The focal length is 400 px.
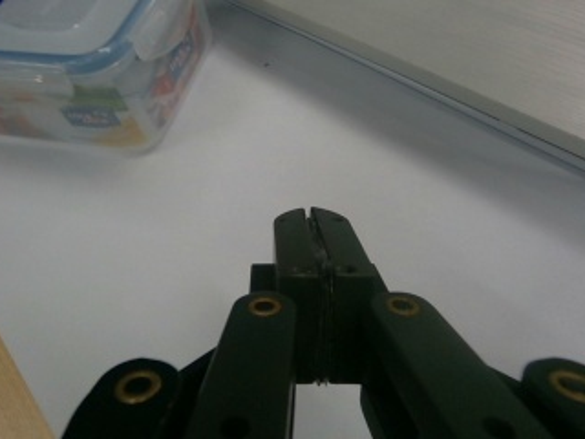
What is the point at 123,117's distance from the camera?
199 mm

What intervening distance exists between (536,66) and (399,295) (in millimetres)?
195

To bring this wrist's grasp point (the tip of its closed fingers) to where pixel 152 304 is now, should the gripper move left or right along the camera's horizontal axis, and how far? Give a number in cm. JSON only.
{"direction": "left", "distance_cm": 6.7}

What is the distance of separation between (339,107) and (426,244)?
0.314 feet

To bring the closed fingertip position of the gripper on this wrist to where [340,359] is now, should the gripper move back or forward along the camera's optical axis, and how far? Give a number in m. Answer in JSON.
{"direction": "back", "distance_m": 0.034}

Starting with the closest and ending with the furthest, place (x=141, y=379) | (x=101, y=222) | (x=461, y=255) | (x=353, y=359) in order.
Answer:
(x=141, y=379) → (x=353, y=359) → (x=461, y=255) → (x=101, y=222)

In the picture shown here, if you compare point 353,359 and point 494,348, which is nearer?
point 353,359

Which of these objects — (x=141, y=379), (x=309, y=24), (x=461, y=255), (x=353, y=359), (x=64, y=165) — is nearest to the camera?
(x=141, y=379)

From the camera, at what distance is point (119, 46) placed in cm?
17.1

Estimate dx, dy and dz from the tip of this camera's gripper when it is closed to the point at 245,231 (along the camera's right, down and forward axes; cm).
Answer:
(-2.6, -0.1, 8.1)

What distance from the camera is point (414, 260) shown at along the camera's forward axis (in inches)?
7.05

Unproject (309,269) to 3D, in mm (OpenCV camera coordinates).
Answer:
(3, 10, 82)

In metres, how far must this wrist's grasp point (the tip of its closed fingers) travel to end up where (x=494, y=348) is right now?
0.10

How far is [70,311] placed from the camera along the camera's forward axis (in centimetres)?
18.0

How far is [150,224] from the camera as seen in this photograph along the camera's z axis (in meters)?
0.20

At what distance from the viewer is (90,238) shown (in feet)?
0.65

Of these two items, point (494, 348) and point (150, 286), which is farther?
point (150, 286)

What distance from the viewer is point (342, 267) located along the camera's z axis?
0.08m

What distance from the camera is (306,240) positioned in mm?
93

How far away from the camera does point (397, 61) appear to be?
225 millimetres

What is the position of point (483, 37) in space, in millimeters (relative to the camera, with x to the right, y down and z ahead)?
(107, -102, 226)

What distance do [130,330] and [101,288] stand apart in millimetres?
28

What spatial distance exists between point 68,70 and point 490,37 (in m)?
0.22

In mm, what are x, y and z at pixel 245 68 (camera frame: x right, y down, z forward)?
(-30, -97, 255)

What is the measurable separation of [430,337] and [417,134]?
0.17 meters

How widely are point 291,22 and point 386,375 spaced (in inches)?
9.79

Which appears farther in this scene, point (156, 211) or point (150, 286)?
point (156, 211)
